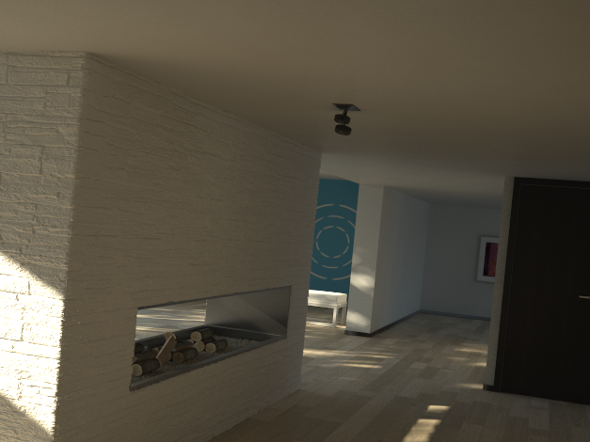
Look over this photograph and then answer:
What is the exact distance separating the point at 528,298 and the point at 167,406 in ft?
14.1

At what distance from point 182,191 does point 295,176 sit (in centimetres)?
202

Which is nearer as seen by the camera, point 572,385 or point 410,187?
point 572,385

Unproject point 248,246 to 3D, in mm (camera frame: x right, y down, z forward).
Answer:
(-298, 167, 5360)

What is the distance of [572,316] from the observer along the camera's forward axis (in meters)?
7.53

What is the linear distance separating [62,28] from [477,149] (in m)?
3.42

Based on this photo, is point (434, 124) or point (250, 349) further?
point (250, 349)

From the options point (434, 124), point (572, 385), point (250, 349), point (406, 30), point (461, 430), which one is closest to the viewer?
point (406, 30)

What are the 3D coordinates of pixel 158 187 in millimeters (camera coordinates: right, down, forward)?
(-662, -162, 4021)

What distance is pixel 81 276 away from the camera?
340cm

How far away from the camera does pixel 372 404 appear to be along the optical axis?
6524 millimetres

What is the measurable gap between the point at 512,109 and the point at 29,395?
8.12 feet

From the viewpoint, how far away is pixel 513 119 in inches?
166

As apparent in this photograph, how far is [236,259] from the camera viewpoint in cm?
517

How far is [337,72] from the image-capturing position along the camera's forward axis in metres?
3.34

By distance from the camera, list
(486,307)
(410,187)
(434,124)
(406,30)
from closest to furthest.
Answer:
(406,30)
(434,124)
(410,187)
(486,307)

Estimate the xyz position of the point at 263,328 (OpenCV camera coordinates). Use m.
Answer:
(-0.24, 0.83, 6.43)

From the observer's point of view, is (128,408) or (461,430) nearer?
(128,408)

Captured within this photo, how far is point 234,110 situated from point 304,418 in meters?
2.32

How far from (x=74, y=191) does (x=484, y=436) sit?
371 cm

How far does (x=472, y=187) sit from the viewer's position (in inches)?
380

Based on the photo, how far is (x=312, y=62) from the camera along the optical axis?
3174 mm

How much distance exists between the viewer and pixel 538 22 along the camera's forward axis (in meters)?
2.37
